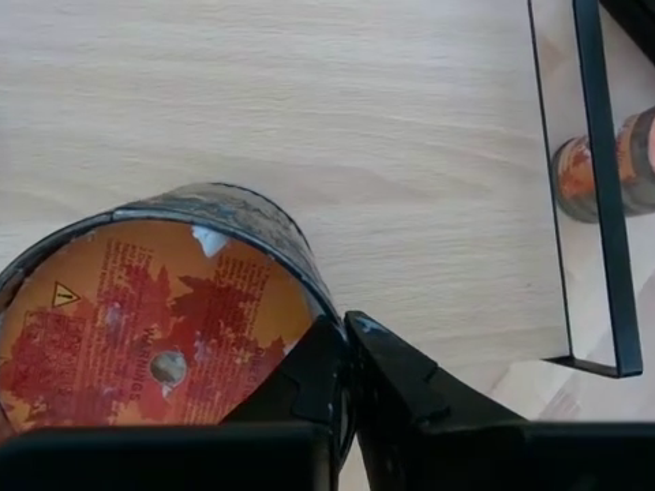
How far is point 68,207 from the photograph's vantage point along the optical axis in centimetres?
16.2

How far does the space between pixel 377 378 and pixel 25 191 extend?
0.153 meters

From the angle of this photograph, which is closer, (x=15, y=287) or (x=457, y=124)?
(x=15, y=287)

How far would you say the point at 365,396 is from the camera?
8.6 cm

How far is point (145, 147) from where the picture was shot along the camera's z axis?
0.171 m

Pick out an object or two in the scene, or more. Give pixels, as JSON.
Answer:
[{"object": "glass candle jar", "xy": [142, 340]}]

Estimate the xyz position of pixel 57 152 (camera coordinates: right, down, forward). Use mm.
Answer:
(-104, -36, 163)

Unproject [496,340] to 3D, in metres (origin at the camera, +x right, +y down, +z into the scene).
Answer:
(0.073, 0.042, 0.198)

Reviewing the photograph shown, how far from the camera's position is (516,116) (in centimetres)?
21.1

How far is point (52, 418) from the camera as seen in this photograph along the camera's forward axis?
0.103 meters

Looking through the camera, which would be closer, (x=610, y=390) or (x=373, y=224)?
(x=373, y=224)

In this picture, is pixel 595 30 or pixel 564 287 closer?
pixel 595 30

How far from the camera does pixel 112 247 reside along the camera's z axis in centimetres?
9.9

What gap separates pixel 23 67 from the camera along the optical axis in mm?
163

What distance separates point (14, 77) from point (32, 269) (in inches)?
4.40

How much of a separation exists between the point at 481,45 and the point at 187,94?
0.447 feet

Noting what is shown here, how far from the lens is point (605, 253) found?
0.580ft

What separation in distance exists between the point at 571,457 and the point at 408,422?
0.029 m
